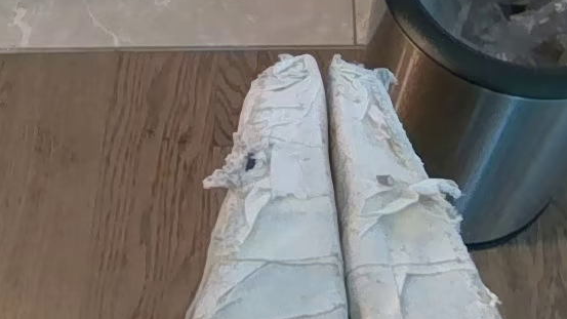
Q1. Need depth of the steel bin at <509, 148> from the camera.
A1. about 487 mm

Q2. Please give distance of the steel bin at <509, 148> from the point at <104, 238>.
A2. about 454 mm

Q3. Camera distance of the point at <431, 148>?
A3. about 529 mm

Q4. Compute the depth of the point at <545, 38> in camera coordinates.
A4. about 482 mm

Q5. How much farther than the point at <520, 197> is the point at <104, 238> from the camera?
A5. about 154 mm

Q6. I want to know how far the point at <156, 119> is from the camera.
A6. about 793 mm

